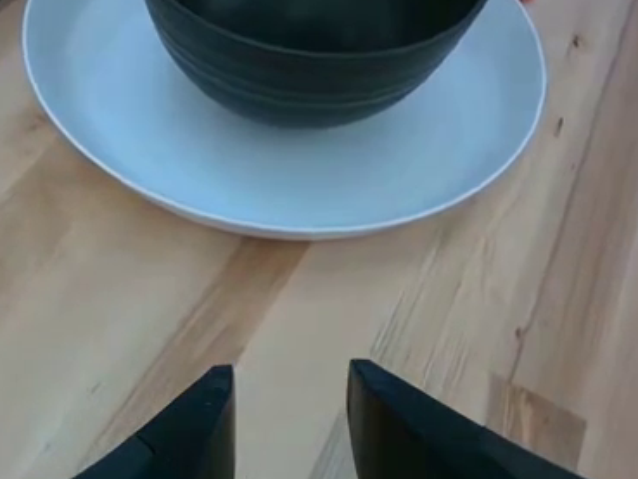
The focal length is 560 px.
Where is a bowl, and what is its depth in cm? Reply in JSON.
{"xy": [353, 26], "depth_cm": 28.7}
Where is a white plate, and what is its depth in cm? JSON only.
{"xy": [306, 185], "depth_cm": 25.4}
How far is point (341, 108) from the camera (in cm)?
22.0
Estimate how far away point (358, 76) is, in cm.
20.1
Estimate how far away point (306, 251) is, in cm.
24.3
